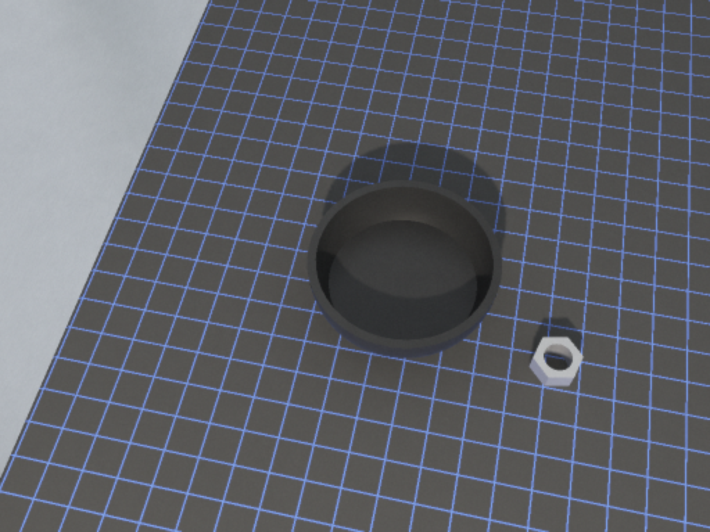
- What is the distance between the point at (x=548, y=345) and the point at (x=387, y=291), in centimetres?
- 7.7 cm.
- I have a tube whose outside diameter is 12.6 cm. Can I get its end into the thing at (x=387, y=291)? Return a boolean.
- False
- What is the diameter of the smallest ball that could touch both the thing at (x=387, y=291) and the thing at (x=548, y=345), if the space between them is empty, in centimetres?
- 2.7 cm.
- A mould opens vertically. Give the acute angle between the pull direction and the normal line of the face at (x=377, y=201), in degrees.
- 82°.
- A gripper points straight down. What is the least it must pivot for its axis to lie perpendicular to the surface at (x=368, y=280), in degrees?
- 0°.
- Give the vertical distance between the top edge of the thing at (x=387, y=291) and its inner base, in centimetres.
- 2.1 cm.
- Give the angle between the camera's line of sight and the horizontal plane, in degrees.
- 60°.
